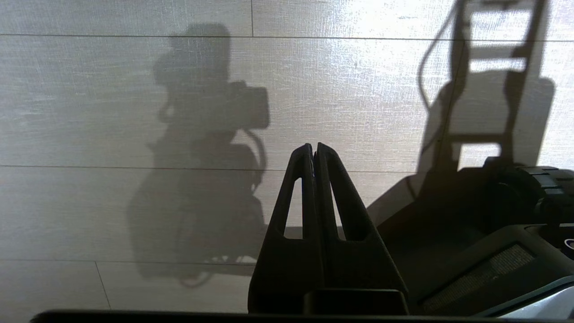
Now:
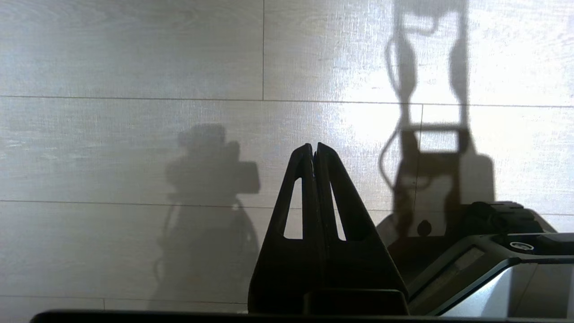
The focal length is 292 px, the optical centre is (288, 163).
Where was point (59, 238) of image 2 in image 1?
[32, 204]
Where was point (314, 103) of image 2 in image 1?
[321, 40]
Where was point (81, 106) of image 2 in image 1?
[13, 46]
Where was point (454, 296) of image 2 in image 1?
[491, 309]
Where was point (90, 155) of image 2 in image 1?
[42, 111]
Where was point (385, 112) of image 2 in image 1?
[413, 53]
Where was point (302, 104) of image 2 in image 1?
[305, 42]
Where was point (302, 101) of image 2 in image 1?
[304, 37]
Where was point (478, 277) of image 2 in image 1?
[523, 291]
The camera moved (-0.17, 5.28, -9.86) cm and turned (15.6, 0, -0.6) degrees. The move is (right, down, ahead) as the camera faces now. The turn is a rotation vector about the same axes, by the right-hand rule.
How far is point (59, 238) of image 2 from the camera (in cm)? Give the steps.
In image 1: (32, 204)
Lens distortion: small
Without the rotation = (32, 204) rotated by (-15.6, 0, 0.6) degrees = (11, 287)
Parallax in y = 287 − 238 = 49 px
Pixels from centre = 287 − 163 = 124 px
Depth = (focal length × move down − pixels from centre × move ahead) / parallax = (292 × 5.28 − 124 × (-9.86)) / 49 = (1541.76 − (-1222.64)) / 49 = 2764.4 / 49 = 56.4 cm
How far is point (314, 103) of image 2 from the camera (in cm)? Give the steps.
In image 1: (321, 40)
Lens distortion: small
Without the rotation = (321, 40) rotated by (-15.6, 0, 0.6) degrees = (319, 126)
Parallax in y = 126 − 103 = 23 px
Pixels from centre = 126 − 163 = -37 px
Depth = (focal length × move down − pixels from centre × move ahead) / parallax = (292 × 5.28 − (-37) × (-9.86)) / 23 = (1541.76 − 364.82) / 23 = 1176.94 / 23 = 51.2 cm
